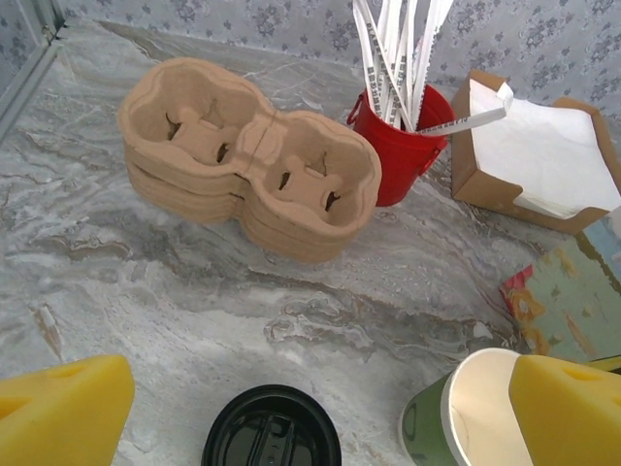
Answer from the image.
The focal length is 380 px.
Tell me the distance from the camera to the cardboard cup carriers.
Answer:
around 30.4cm
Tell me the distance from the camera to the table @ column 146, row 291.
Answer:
around 35.2cm
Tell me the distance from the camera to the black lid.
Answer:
around 26.9cm
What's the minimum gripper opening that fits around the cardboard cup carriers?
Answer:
around 11.5cm
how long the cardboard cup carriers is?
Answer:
around 21.2cm
